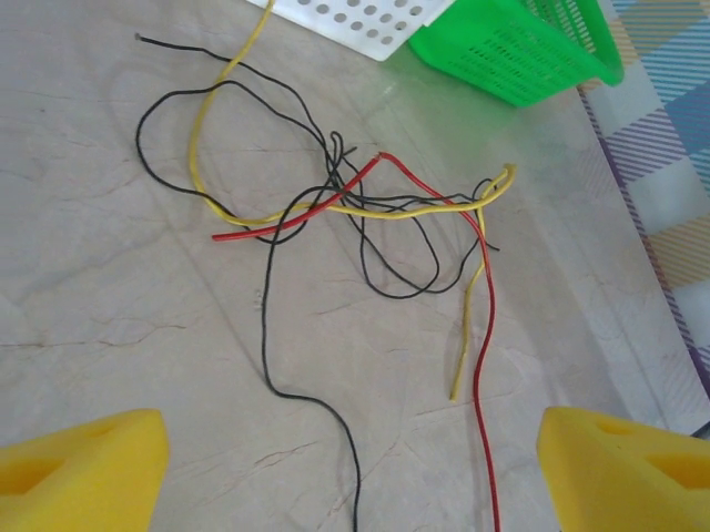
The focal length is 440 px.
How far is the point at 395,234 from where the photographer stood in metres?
0.291

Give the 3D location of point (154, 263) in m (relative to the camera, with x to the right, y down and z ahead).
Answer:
(-0.084, -0.002, 0.189)

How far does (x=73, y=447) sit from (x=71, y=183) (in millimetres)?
143

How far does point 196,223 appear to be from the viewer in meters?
0.208

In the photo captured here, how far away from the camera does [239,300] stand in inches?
8.13

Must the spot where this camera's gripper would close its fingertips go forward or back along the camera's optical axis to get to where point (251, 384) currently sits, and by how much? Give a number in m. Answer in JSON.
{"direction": "forward", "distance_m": 0.103}

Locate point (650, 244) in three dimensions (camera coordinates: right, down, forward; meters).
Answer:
(0.461, -0.035, 0.659)

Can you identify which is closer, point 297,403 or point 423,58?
point 297,403

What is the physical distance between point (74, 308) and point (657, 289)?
647 mm

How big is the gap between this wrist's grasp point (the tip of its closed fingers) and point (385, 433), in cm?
14.7

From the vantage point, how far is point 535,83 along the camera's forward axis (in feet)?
1.399

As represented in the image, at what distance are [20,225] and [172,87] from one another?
106mm

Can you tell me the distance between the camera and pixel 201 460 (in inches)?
6.78

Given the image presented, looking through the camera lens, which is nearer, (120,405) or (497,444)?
(120,405)

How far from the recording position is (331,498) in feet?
0.652

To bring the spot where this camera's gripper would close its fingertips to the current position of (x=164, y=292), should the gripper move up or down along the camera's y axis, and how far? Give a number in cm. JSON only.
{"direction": "up", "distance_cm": 2.5}

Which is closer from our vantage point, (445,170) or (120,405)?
(120,405)

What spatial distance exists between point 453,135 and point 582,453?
344mm

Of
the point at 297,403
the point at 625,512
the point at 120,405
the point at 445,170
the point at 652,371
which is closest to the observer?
the point at 625,512

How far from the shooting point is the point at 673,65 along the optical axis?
64.0 centimetres

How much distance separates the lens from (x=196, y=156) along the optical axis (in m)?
0.221

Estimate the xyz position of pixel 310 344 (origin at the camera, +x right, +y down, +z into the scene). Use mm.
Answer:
(-20, 39, 222)

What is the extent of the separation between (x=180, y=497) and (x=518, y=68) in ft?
1.377

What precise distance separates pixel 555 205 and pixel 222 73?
1.203 feet

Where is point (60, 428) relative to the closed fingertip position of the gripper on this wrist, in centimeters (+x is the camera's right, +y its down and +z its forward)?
(-10.1, 2.1, 5.7)

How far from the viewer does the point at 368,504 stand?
0.684 ft

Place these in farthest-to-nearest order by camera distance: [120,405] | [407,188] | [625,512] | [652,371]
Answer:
[652,371] > [407,188] > [120,405] > [625,512]
